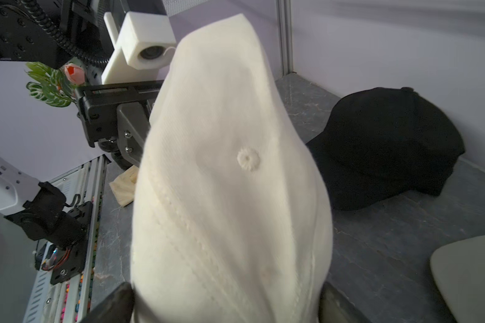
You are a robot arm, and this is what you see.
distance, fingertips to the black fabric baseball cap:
0.345 meters
